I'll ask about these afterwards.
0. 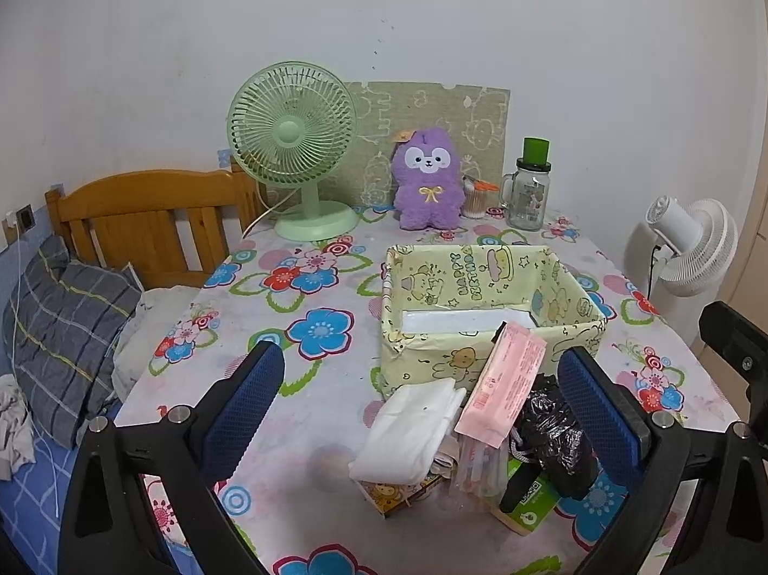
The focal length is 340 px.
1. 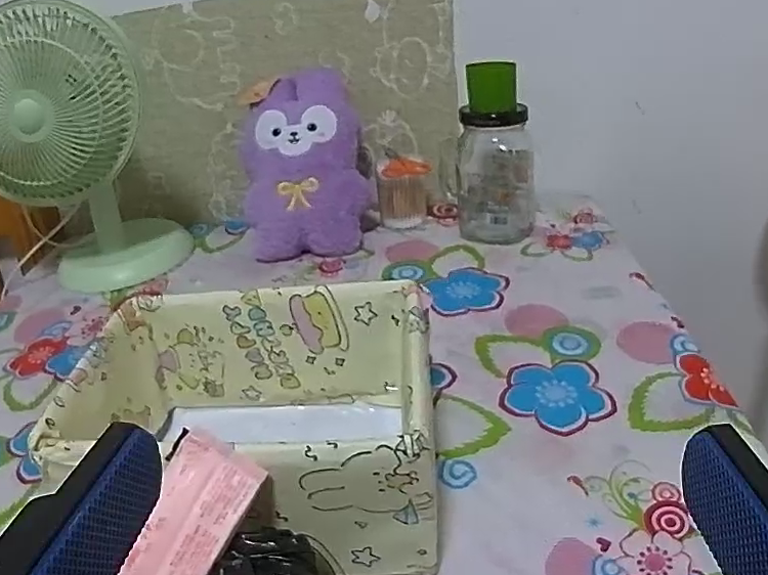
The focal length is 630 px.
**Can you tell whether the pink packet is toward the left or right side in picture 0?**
Right.

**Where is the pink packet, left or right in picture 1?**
Left.

